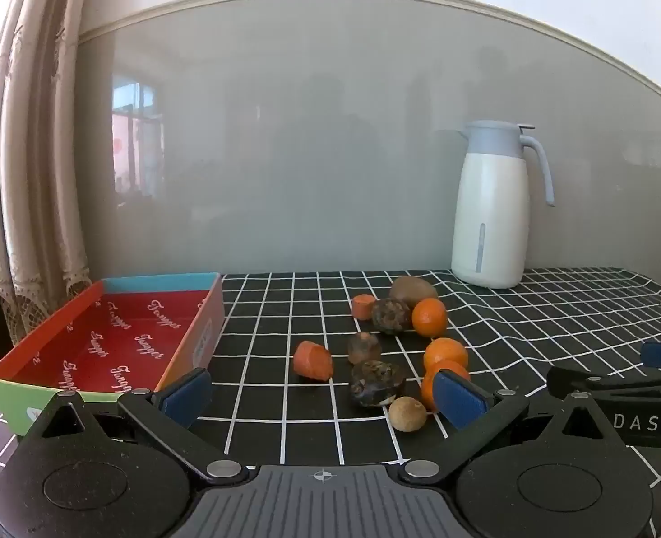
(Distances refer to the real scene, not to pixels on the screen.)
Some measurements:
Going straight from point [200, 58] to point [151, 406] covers 620 millimeters.
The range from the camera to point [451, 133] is 552 millimeters.
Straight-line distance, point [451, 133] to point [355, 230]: 254 millimeters.
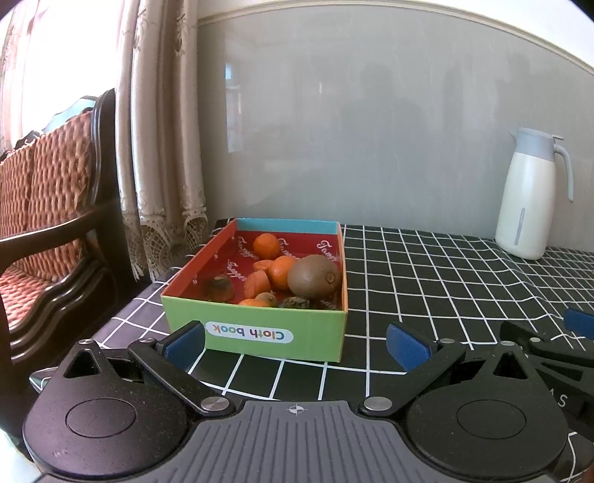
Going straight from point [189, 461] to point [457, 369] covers 86 millimeters.
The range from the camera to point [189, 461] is 40 millimeters.
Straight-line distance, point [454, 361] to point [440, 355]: 6 millimeters.
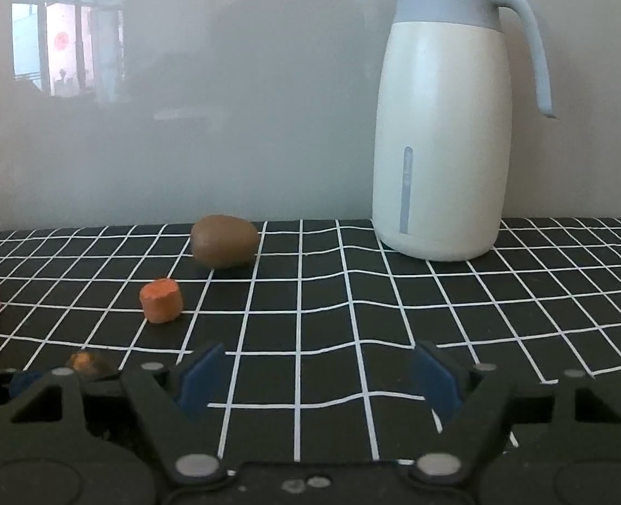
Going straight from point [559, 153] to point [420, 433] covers 411 millimeters.
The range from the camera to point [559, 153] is 434 millimeters.
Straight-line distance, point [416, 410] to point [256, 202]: 325 millimeters.
